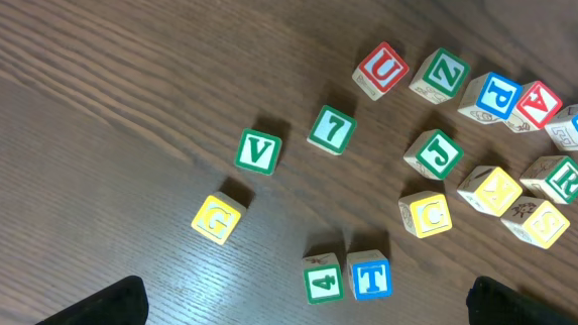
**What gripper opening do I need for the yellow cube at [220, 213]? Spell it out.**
three centimetres

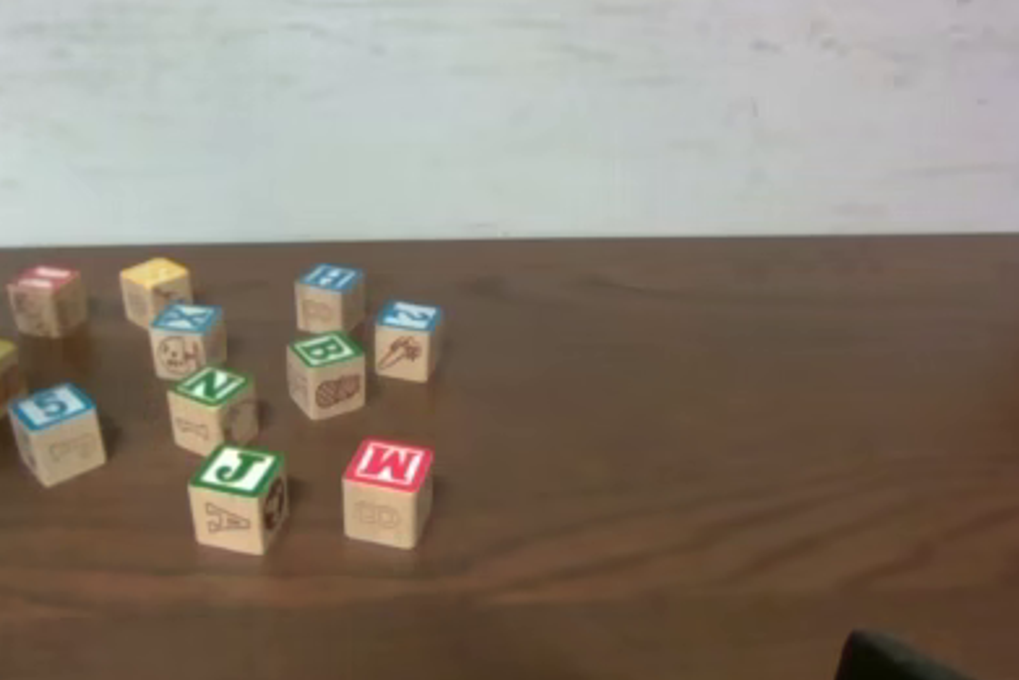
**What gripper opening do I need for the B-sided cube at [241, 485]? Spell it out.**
four centimetres

